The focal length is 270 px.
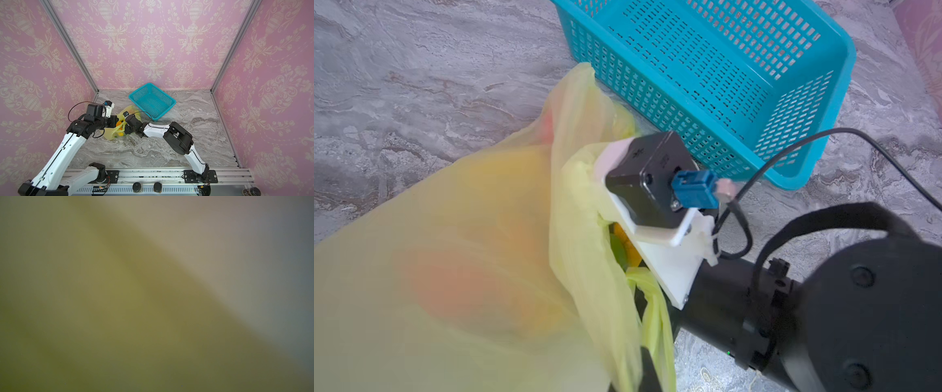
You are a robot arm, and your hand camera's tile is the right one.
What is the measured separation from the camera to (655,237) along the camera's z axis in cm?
12.7

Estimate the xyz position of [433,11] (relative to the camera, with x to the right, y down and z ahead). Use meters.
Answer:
(-0.240, -0.212, 0.351)

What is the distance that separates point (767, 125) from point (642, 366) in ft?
1.367

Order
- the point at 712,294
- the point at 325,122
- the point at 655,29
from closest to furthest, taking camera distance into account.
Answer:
the point at 712,294, the point at 325,122, the point at 655,29

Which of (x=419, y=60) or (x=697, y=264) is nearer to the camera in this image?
(x=697, y=264)

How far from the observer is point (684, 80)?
0.414 m

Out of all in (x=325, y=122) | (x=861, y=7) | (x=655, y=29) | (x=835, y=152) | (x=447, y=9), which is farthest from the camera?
(x=861, y=7)

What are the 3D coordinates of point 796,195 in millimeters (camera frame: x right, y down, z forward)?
(260, 0, 413)

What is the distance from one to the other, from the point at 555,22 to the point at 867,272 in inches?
16.97

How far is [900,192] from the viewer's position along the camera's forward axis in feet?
1.540

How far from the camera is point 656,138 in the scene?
0.126 m

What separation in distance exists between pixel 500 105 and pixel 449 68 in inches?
2.77

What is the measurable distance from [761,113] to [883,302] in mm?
405

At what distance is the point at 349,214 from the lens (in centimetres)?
27.6

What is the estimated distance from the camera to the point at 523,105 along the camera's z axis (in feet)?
1.139

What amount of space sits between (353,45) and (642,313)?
1.363 ft

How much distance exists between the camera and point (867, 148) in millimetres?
477

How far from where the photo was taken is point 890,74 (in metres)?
0.549

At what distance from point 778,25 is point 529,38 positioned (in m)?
0.349

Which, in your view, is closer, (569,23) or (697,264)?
(697,264)

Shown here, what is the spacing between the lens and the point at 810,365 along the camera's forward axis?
0.084 metres

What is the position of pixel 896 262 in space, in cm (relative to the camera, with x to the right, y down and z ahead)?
(8.7, 2.0, 8.5)

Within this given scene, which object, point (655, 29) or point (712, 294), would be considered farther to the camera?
point (655, 29)
